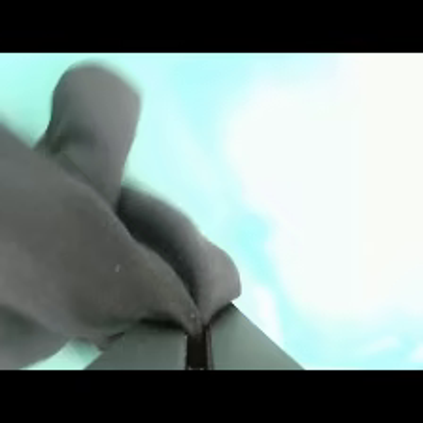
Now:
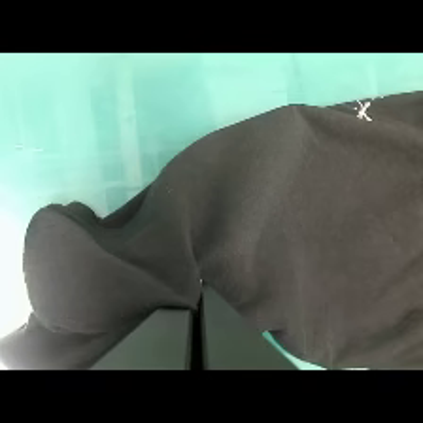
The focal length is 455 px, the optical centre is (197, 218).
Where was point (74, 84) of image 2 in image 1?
out of view
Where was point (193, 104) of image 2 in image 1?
out of view
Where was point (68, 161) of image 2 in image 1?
out of view
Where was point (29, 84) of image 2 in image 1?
out of view
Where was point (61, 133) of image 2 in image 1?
out of view
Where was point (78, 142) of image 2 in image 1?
out of view
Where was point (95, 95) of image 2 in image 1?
out of view
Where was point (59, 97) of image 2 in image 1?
out of view
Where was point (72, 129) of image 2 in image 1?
out of view
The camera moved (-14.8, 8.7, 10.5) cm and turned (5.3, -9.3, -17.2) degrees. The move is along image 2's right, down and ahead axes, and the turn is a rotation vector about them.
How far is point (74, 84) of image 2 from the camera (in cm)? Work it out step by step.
Match in image 1: out of view, so can't triangulate
Estimated depth ≈ 29.5 cm
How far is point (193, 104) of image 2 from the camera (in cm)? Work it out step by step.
Match in image 1: out of view, so can't triangulate
Estimated depth ≈ 31.5 cm
